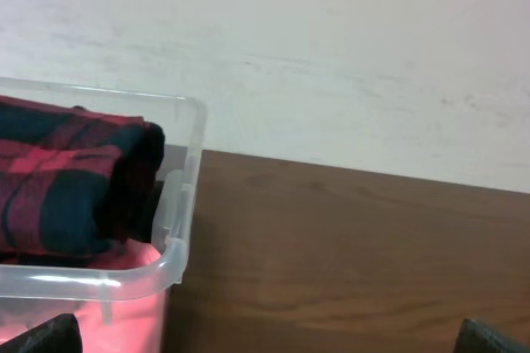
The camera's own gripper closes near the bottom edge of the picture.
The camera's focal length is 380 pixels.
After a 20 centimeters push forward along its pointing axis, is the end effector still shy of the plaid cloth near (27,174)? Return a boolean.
False
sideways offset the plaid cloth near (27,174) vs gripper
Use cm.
I'd say 11.1 centimeters to the left.
